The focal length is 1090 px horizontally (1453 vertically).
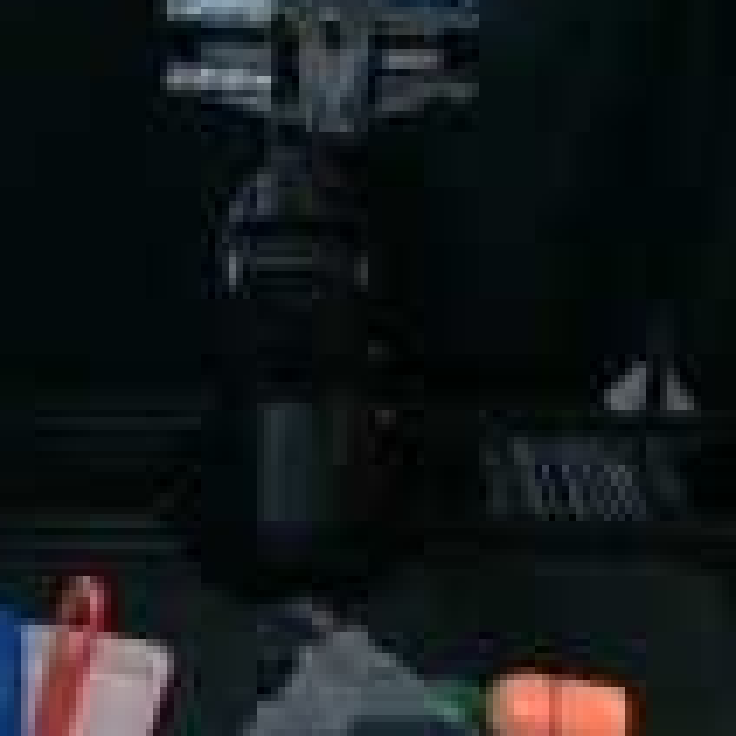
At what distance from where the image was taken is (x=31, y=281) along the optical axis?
0.91 m

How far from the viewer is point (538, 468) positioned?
34.04 inches

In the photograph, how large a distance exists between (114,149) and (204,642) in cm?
35.8

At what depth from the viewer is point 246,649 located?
657mm

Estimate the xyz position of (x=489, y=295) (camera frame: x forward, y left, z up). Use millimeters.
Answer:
(935, -101, 44)

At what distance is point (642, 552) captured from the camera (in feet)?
2.48

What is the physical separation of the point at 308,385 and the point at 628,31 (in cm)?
35.0

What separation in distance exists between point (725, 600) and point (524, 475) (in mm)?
185

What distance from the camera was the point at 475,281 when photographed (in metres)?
0.93

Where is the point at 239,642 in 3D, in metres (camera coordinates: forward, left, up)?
(0.660, 0.079, -0.127)

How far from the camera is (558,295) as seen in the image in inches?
36.78

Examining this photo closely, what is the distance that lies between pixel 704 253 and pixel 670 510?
19.1cm

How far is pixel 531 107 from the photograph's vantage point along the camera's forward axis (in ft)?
2.92

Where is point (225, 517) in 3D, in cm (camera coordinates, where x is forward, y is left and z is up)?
(73.8, 9.8, -7.7)

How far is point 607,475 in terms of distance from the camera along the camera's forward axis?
862 mm

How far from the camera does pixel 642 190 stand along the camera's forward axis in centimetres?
91.5

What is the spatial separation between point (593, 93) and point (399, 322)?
0.680ft
